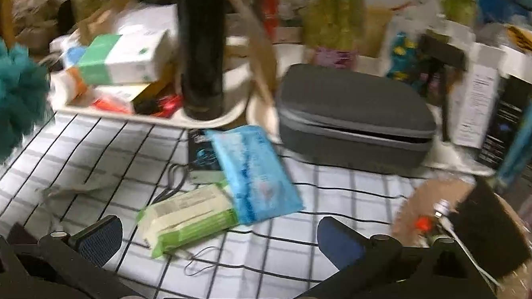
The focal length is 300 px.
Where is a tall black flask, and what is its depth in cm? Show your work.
Position in the image: (201, 37)
Opposite edges: (178, 32), (225, 33)
Size in pixels = sqrt((225 - 178)^2 + (33 - 32)^2) = 47 px
Real size ≈ 5.9 cm
Distance from the camera = focal length * real size / size in pixels = 300 * 5.9 / 47 = 37.7 cm
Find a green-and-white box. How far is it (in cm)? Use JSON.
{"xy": [126, 59], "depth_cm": 40.7}
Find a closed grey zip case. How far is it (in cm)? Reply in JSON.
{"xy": [353, 121], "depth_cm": 30.9}
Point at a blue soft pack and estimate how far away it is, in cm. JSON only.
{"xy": [253, 173], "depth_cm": 32.7}
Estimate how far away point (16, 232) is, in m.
0.29
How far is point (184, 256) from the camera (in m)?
0.28
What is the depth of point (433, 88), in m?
0.41
